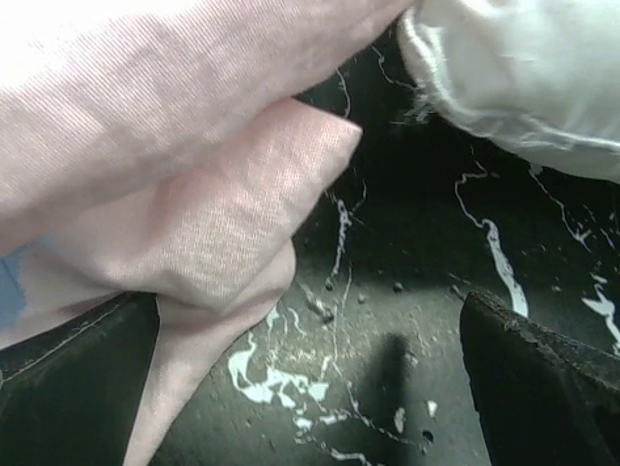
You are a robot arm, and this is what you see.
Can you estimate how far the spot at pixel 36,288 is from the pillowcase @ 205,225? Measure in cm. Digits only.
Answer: 5.1
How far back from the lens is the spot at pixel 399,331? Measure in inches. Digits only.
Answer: 6.6
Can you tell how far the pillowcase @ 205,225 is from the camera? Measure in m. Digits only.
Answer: 0.114
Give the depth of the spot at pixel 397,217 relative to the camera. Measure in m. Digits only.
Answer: 0.184
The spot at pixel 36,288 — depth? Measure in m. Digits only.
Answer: 0.129
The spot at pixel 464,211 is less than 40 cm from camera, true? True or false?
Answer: True
